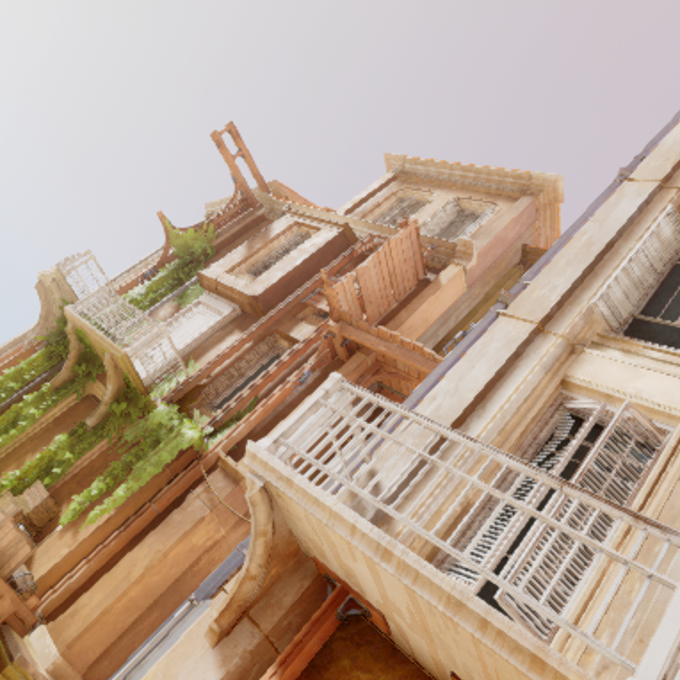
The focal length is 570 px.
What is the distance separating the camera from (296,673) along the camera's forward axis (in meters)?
4.96

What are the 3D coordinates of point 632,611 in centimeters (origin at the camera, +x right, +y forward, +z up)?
(162, 369, -149)

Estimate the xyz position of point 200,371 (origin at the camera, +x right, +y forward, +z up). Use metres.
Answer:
(-3.57, 14.30, -0.74)

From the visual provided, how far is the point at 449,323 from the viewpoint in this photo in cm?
1597

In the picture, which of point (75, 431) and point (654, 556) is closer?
point (654, 556)

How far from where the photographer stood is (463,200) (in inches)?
718

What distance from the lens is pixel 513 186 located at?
17701mm

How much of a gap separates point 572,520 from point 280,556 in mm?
2869

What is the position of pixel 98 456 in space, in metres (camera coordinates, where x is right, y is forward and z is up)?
(-5.64, 13.15, -2.66)

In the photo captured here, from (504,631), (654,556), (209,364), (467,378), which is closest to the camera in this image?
(504,631)

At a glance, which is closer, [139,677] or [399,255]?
[139,677]

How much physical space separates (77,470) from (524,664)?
11.8 metres

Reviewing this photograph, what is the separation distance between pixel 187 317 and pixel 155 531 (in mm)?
6987

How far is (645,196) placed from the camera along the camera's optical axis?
915cm

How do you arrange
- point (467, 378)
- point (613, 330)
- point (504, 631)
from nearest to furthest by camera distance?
1. point (504, 631)
2. point (467, 378)
3. point (613, 330)

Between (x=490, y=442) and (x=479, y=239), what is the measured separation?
34.0ft

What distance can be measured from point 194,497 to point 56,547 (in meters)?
2.85

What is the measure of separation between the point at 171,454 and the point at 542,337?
307 inches

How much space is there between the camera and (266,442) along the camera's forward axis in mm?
5385

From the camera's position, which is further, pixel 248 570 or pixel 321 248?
pixel 321 248

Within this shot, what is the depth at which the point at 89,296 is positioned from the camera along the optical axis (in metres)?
15.1

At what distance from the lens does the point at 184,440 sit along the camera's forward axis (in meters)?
12.1

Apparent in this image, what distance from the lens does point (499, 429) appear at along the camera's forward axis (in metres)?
6.73
